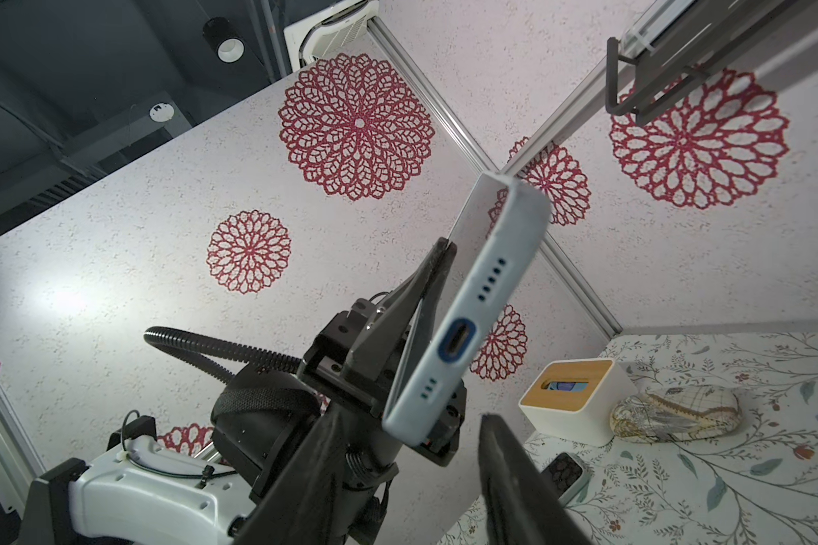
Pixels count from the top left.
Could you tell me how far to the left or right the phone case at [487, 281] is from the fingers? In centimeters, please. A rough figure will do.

right by 2

